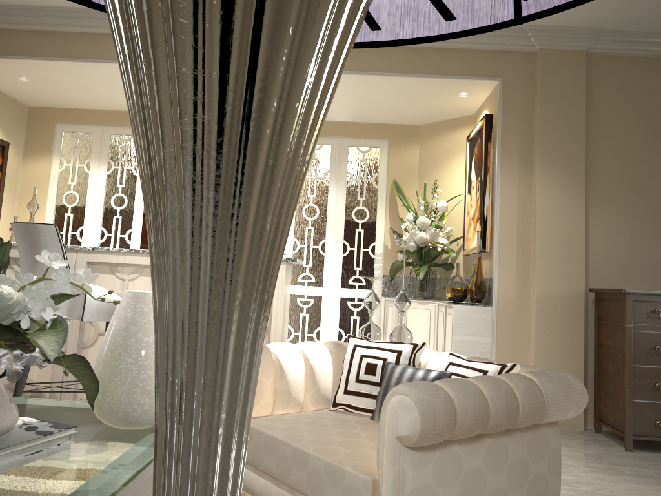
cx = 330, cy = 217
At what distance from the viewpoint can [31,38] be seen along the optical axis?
3.68 meters

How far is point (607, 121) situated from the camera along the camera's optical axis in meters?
3.51

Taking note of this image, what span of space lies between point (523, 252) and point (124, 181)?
314 centimetres

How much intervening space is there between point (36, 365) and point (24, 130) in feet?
13.7

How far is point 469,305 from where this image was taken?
134 inches

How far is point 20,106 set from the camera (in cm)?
466

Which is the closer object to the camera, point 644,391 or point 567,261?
point 644,391

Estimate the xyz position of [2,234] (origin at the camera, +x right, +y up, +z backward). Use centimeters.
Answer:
(-258, -14, -451)

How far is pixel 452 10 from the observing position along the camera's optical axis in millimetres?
422

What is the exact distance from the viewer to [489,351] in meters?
3.38

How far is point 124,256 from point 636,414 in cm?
277

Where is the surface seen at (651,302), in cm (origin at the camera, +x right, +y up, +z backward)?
(166, -44, -295)

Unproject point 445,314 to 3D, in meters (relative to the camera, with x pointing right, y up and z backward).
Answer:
(0.74, -0.63, -3.71)

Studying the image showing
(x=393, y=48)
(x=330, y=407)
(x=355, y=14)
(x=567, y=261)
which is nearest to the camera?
(x=355, y=14)

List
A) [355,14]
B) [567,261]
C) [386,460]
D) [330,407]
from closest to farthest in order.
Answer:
1. [355,14]
2. [386,460]
3. [330,407]
4. [567,261]

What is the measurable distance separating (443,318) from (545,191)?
3.43 feet

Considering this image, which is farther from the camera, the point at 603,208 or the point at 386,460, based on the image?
the point at 603,208

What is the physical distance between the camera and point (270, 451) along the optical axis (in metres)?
1.52

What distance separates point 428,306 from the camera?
4.09 metres

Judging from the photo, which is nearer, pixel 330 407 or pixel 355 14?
pixel 355 14

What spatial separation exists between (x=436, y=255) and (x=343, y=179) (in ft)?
3.31

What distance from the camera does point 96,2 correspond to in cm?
41

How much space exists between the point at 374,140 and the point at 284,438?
3.42m
